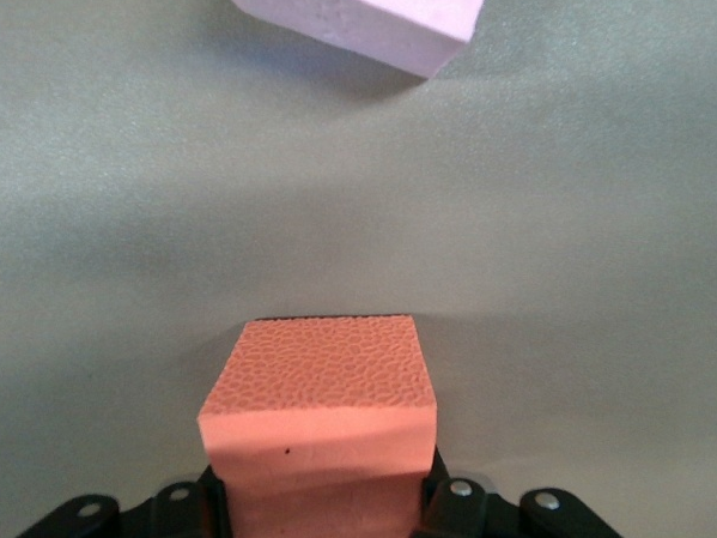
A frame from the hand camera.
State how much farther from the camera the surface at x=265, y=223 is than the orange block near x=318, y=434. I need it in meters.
0.047 m

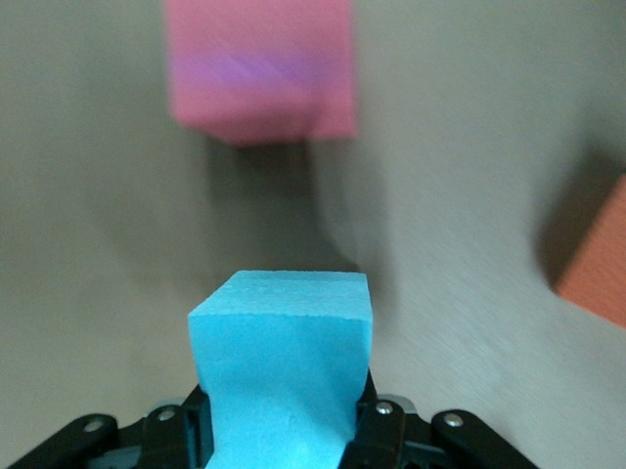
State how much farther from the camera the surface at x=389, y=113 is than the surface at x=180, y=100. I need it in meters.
0.049 m

